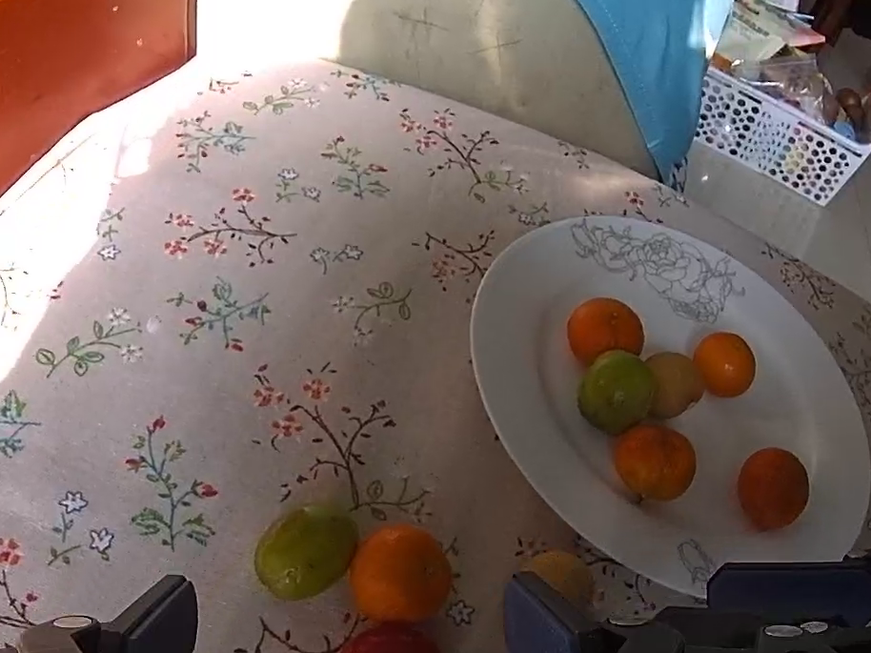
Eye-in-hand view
Question: Measured against the white plate seen at column 681, row 284, does the small orange seen at column 400, row 573 sit left or right in the frame?
Answer: left

Question: Horizontal direction for moving the small orange seen at column 400, row 573 to the white basket seen at column 756, row 130? (left/right)
Answer: right

Question: Is the small orange seen at column 400, row 573 too wide for the jaws at an opening of 0.7 in?
Answer: Yes

Question: From where the camera sits, is the white basket seen at column 756, row 130 closer or farther than the white plate seen at column 681, row 284?
Answer: farther

Question: Answer up or down. In the frame, which way is the white basket seen at column 756, row 130 from the small orange seen at column 400, row 573?
Answer: up

Question: versus the white plate seen at column 681, row 284, is the small orange seen at column 400, row 573 farther or closer in camera depth?
Answer: closer

Question: If someone slid the white basket seen at column 756, row 130 over to the white plate seen at column 681, row 284, would it travel up or down in the frame?
Answer: down

